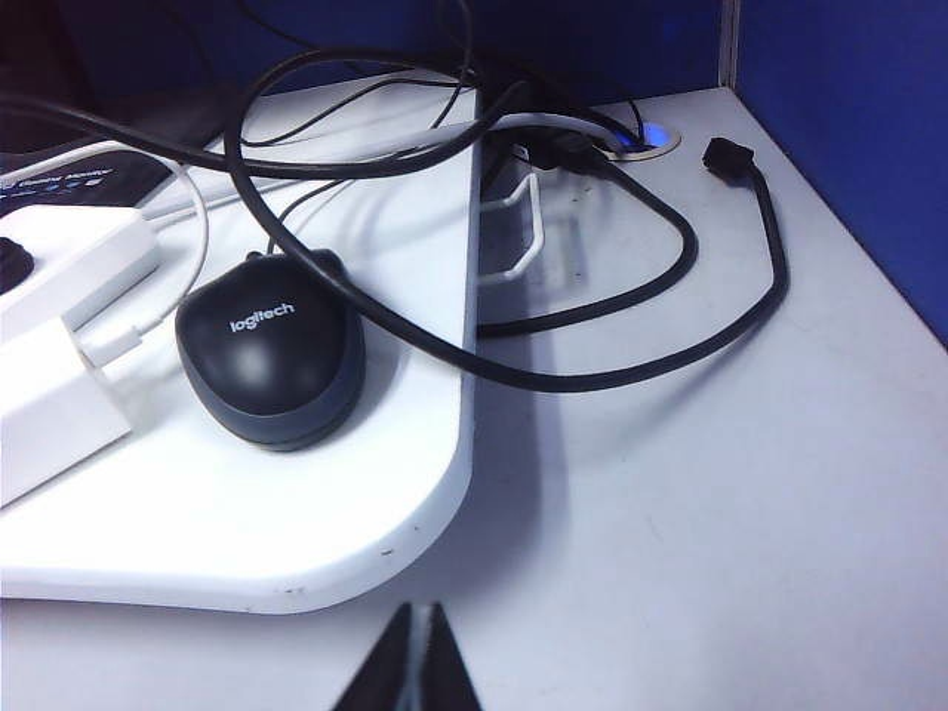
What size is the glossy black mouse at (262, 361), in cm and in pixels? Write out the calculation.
Actual size ≈ 5.3 cm
Endpoints: (210, 413), (330, 294)
Size in pixels = √((330 - 210)² + (413 - 294)²) = 169 px
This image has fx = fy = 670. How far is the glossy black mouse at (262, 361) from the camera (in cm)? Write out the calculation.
Distance from the camera = focal length · actual size / size in pixels = 670 · 5.3 / 169 = 21.0 cm
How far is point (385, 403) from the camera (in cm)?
22.3
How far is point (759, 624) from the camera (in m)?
0.206
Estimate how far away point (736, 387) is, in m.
0.287
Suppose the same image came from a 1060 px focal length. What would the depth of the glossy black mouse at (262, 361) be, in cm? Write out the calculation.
Distance from the camera = focal length · actual size / size in pixels = 1060 · 5.3 / 169 = 33.2 cm
